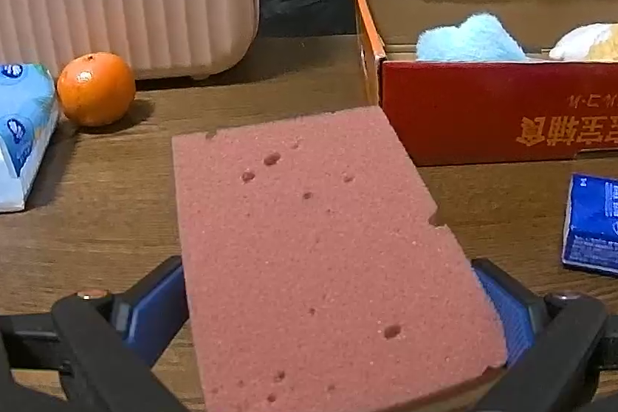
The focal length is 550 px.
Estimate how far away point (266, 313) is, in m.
0.12
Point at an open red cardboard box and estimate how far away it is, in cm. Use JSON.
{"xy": [579, 123], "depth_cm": 33.1}
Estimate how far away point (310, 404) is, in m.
0.10
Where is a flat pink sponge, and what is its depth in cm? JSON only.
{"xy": [313, 223], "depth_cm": 13.7}
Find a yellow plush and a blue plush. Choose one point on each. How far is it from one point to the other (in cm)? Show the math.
Yellow plush: pixel (616, 42), depth ≈ 36.0 cm
Blue plush: pixel (472, 38), depth ≈ 33.2 cm
Offset in the image plane ≈ 11.9 cm
Depth offset = 36.0 - 33.2 = 2.8 cm
Total distance = sqrt(offset in the image plane^2 + depth offset^2) = sqrt(11.9^2 + 2.8^2) = 12.2 cm
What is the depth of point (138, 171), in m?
0.35
